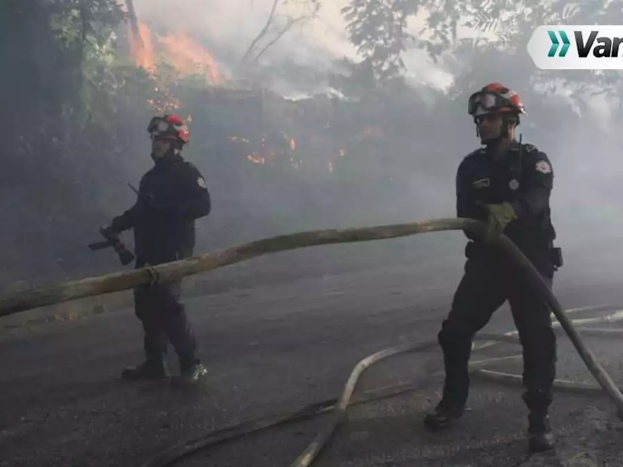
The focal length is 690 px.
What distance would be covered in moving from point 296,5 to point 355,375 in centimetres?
1023

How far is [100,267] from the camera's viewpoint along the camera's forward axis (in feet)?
28.3

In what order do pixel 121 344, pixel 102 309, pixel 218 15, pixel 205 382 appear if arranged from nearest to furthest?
pixel 205 382 → pixel 121 344 → pixel 102 309 → pixel 218 15

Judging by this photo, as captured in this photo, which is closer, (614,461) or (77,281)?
(77,281)

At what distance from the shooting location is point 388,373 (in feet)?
14.7

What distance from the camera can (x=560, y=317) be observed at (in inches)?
127

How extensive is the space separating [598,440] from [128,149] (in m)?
8.36

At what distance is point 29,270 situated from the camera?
8.24 m

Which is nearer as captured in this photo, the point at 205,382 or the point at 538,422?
the point at 538,422

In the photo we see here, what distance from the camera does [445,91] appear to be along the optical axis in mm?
15447

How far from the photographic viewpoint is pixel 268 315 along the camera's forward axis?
272 inches

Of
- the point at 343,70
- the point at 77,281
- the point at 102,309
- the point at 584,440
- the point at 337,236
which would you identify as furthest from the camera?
the point at 343,70

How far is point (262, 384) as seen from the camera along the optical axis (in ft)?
14.4

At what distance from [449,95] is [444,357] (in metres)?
13.0

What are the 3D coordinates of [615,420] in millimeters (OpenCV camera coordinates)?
(1525, 939, 3416)

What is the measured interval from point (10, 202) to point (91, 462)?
20.8 ft

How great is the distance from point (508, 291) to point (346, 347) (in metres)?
2.31

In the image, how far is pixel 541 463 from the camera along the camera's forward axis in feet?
9.65

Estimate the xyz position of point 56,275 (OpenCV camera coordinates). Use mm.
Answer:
(-3087, 507, 8345)

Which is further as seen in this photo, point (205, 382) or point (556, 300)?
point (205, 382)

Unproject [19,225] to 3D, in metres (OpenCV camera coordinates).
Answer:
(-3.63, -0.10, 8.57)

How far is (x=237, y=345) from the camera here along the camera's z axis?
18.4 feet

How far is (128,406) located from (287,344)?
1.78 m
